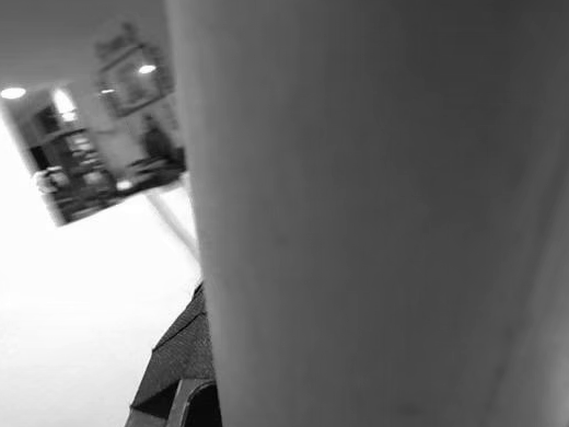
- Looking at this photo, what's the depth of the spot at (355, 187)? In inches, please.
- 1.7 inches
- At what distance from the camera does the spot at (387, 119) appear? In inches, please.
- 1.6 inches
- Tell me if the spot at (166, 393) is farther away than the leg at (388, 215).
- yes
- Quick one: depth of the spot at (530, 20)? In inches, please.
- 1.5 inches
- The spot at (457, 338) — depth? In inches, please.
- 1.9 inches
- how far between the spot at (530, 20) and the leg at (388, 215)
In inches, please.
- 0.8 inches
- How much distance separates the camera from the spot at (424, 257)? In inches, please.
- 1.8 inches
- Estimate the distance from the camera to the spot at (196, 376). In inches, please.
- 2.6 inches
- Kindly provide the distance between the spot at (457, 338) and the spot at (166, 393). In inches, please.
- 1.7 inches
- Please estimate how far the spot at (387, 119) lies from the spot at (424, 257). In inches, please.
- 0.6 inches
